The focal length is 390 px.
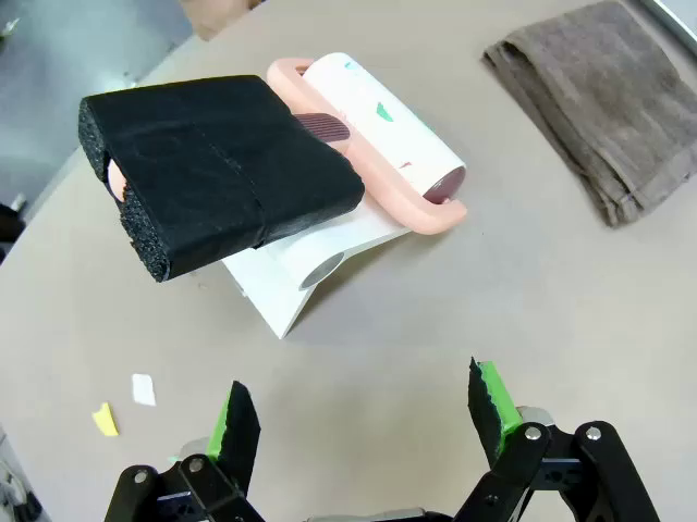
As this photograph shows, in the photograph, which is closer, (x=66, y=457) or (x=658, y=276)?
(x=658, y=276)

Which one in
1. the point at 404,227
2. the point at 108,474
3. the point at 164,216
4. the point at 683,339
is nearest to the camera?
the point at 164,216

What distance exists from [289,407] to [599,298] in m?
0.215

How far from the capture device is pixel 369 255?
24.5cm

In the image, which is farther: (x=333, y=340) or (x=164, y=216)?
(x=333, y=340)

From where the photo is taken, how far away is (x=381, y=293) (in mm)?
242

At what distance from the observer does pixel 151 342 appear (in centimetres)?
25.6

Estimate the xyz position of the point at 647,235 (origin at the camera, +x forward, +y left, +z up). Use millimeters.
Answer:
(224, -207, 33)

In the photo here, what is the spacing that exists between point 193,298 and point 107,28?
1.266 meters

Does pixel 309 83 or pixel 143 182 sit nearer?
pixel 143 182

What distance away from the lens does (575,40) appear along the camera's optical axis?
0.785 ft

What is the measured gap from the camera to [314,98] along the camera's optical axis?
186 millimetres

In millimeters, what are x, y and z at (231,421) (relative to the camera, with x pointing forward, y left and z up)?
(116, 40, -45)

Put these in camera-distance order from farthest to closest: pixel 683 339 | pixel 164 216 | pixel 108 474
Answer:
pixel 108 474, pixel 683 339, pixel 164 216

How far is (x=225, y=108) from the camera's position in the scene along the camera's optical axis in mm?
136

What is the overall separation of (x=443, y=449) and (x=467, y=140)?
202mm

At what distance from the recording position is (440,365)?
233 mm

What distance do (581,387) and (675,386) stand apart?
0.283ft

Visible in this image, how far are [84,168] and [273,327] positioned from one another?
23.2 cm

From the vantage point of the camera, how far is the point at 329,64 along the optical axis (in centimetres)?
19.2

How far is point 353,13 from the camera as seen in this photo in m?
0.267

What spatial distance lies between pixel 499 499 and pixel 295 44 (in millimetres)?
317

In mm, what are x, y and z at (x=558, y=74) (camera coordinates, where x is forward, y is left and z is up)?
(232, -147, 151)
